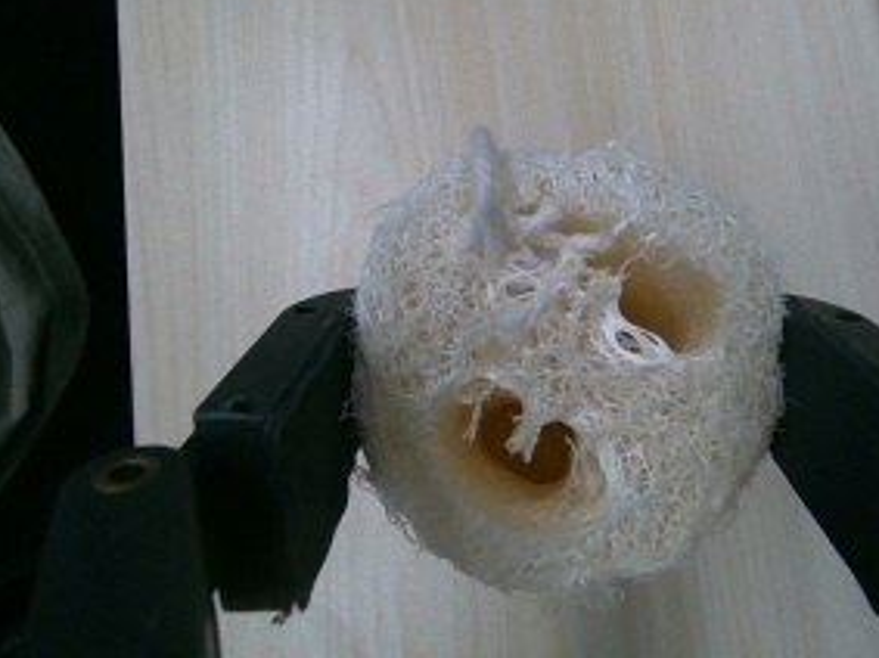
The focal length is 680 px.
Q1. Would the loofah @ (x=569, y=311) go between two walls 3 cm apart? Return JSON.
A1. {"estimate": false}

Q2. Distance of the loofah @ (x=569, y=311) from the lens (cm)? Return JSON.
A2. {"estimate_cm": 7.5}

